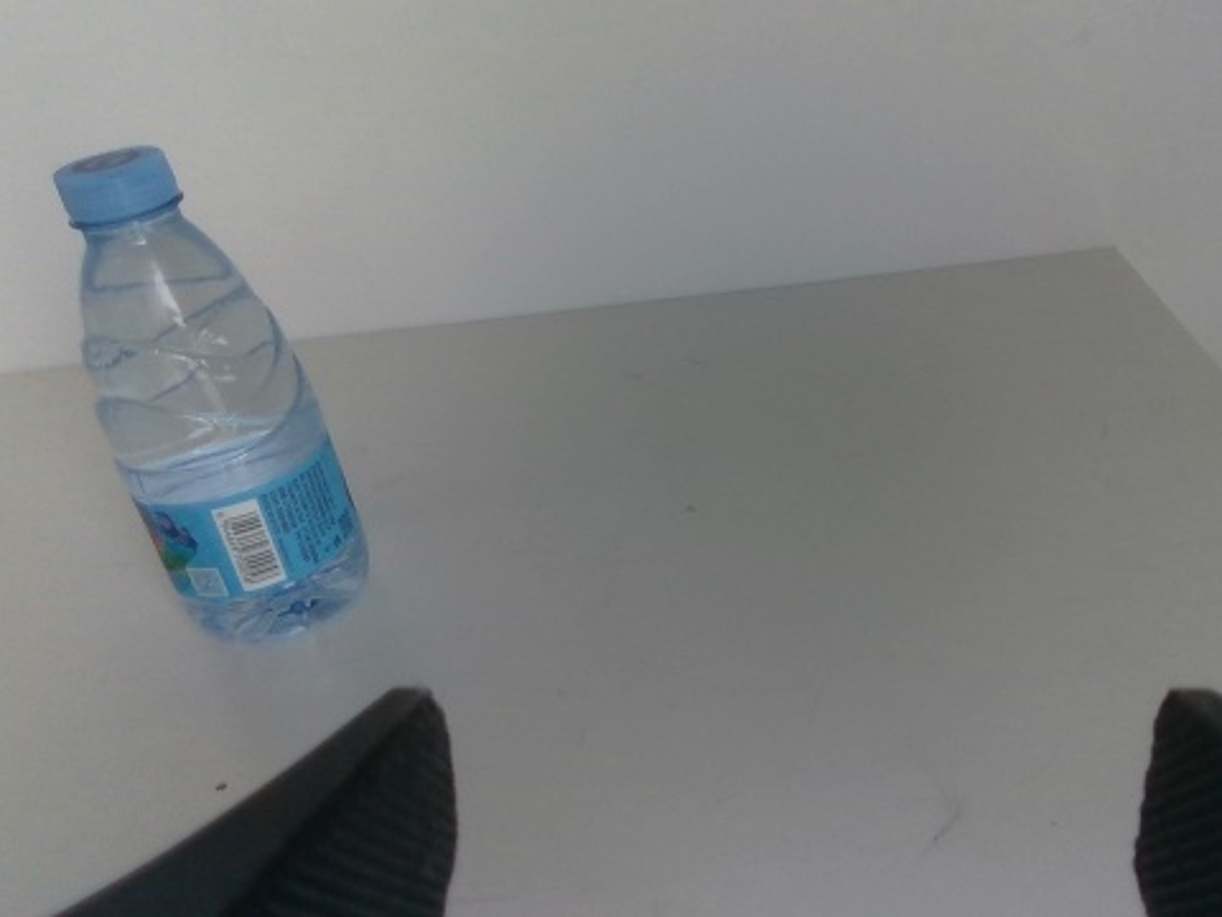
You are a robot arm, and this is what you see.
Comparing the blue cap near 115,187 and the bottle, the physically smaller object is the blue cap.
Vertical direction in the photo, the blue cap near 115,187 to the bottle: down.
